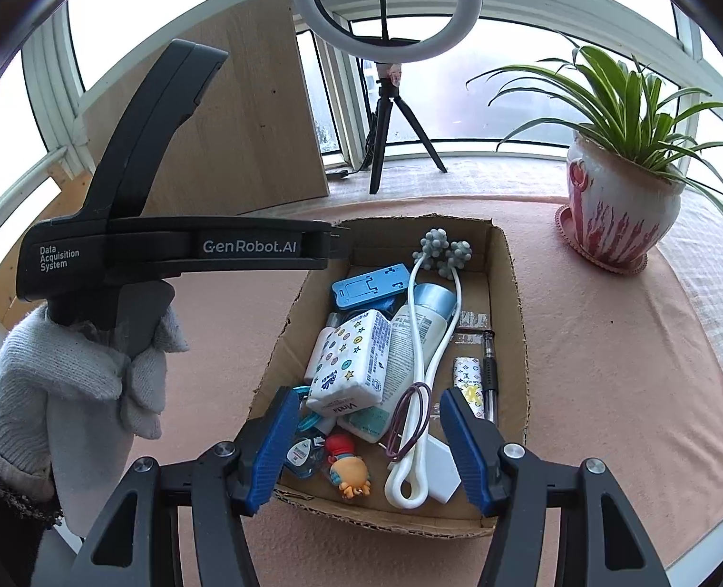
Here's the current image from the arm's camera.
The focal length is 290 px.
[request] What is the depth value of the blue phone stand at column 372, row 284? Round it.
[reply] 28 cm.
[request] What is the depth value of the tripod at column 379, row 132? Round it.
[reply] 41 cm.
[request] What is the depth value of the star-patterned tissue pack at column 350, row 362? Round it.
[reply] 18 cm.
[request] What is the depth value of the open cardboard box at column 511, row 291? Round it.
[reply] 21 cm.
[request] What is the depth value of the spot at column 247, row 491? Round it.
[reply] 6 cm.
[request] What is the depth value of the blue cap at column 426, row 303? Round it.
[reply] 24 cm.
